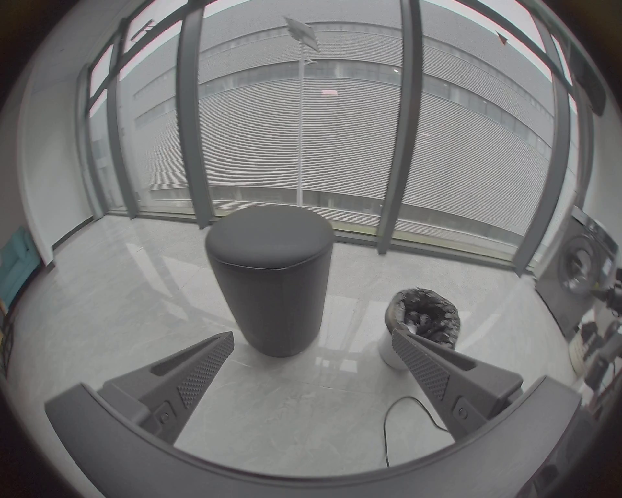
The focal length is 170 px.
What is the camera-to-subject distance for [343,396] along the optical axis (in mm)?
442

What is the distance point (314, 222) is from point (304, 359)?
49.2 cm

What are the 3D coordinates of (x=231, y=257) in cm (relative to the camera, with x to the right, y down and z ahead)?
(-13.7, 1.4, 27.6)

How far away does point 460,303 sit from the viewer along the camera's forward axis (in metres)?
0.717

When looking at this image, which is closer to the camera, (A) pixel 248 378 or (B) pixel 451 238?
(A) pixel 248 378

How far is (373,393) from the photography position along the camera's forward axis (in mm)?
441

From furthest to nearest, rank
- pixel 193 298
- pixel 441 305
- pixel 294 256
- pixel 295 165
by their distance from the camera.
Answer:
pixel 295 165 > pixel 193 298 > pixel 441 305 > pixel 294 256

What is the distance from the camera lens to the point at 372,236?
114.5 cm

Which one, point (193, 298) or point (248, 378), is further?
point (193, 298)

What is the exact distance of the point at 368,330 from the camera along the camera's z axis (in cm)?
65.3

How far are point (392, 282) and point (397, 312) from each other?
0.484 meters

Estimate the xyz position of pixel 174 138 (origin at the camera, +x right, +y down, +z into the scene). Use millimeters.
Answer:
(-990, -809, 880)

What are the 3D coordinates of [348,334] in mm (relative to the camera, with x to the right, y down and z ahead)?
(158, 350, 638)

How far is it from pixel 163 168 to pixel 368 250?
1735 millimetres

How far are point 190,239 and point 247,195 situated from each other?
1.738 feet

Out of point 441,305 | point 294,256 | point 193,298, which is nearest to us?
point 294,256

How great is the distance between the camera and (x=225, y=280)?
0.303 metres

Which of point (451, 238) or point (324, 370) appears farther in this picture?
point (451, 238)

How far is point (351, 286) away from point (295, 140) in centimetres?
88.7

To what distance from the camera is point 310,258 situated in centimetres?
31.8

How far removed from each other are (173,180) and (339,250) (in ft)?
4.667

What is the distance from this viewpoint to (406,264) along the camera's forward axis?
39.31 inches

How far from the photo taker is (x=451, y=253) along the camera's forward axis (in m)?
1.035
